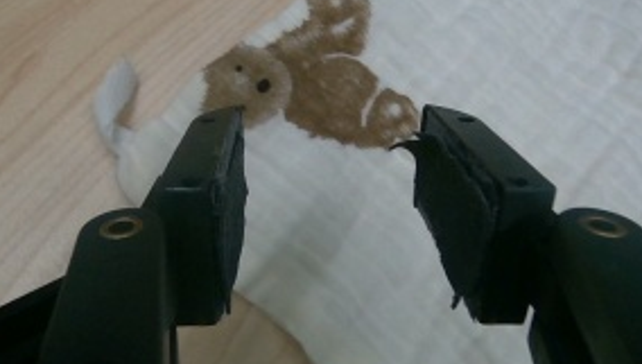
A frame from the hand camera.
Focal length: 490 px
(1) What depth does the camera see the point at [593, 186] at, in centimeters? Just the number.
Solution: 16.8
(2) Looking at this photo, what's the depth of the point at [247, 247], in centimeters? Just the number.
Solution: 14.7
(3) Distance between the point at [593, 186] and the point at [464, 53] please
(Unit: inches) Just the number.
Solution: 2.5
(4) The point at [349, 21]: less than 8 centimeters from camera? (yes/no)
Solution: No.
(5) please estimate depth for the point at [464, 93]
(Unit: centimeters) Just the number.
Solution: 17.4
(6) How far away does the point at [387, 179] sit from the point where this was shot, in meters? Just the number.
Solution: 0.160
